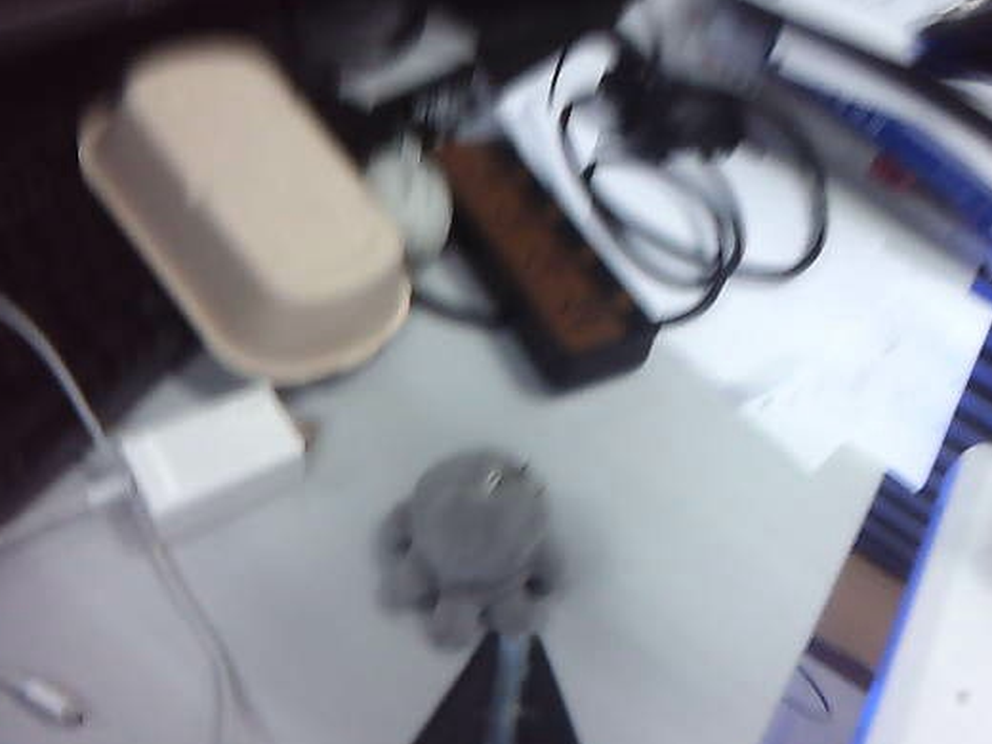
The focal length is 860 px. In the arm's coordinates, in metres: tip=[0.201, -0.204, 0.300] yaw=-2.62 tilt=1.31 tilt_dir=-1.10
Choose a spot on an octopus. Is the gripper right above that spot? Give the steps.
Octopus: pixel (470, 542)
Where the gripper would land: below the picture
Offset right in the picture ~ 0.004 m
Offset up in the picture ~ 0.155 m
Picture right, in the arm's axes = (cos(yaw), sin(yaw)) = (cos(-2.62), sin(-2.62)) = (-0.867, -0.498)
Picture up, in the arm's axes = (-sin(yaw), cos(yaw)) = (0.498, -0.867)
Move = offset right * picture right + offset up * picture up = 0.004 * (-0.867, -0.498) + 0.155 * (0.498, -0.867) = (0.074, -0.136) m
Target = tip + move = (0.201, -0.204) + (0.074, -0.136) = (0.275, -0.340) m
Distance to move = sqrt(0.074**2 + (-0.136)**2) = 0.155 m
Lined up (within 0.02 m)? 0.155 >= 0.02, so no
